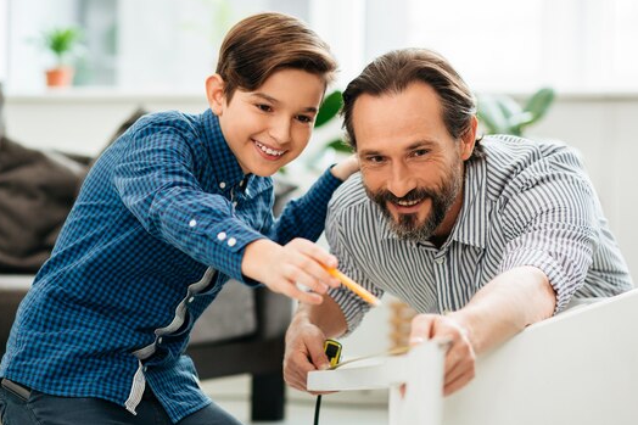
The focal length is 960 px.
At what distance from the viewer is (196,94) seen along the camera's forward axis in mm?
3461

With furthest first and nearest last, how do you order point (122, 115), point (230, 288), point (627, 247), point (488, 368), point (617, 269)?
point (122, 115) > point (627, 247) > point (230, 288) > point (617, 269) > point (488, 368)

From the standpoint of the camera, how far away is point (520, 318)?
1.08 meters

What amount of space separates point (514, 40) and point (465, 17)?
0.64ft

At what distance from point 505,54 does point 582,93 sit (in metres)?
0.48

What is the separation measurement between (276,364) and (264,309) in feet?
0.60

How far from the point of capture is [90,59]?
402 cm

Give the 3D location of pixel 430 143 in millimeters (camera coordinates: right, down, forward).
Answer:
(170, -106, 1464)

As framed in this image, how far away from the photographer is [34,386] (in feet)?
4.35

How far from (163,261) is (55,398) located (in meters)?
0.24

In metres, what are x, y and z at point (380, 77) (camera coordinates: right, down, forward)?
(0.10, -0.21, 1.50)

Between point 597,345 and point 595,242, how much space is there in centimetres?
50

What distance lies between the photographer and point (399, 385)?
103 centimetres

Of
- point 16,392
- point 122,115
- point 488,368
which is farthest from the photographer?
point 122,115

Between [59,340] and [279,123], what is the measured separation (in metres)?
0.44

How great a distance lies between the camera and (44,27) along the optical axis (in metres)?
4.07

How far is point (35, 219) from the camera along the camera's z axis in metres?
2.89

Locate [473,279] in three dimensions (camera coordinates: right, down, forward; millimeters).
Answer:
(251, 109, 1566)

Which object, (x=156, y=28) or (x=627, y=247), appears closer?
(x=627, y=247)

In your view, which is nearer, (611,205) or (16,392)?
(16,392)

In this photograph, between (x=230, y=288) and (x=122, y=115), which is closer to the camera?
(x=230, y=288)

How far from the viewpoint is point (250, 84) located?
4.57 feet

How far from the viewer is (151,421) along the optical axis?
1.41m
